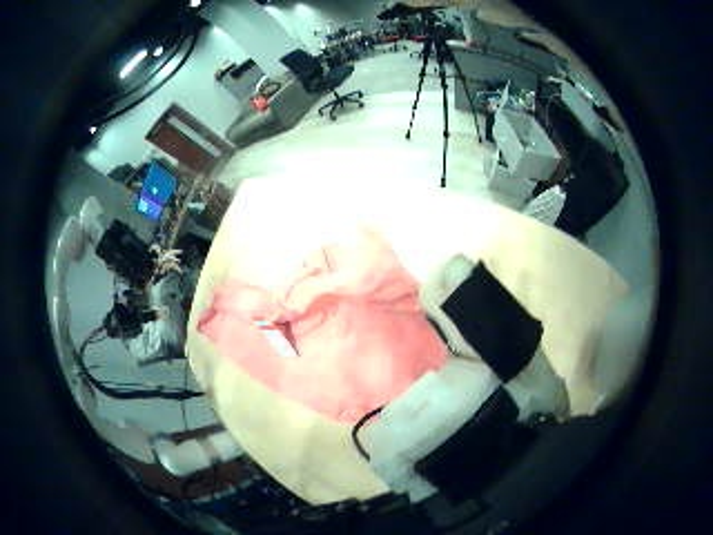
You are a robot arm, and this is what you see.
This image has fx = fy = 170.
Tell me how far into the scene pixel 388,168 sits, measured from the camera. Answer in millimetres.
1192 mm.

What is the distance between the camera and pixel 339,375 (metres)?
0.208 m.

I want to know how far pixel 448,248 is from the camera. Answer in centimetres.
21.7 cm.

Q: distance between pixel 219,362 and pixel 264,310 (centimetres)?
28.8 cm.

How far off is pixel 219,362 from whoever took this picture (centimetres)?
34.1 cm.

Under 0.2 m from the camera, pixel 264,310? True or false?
False.

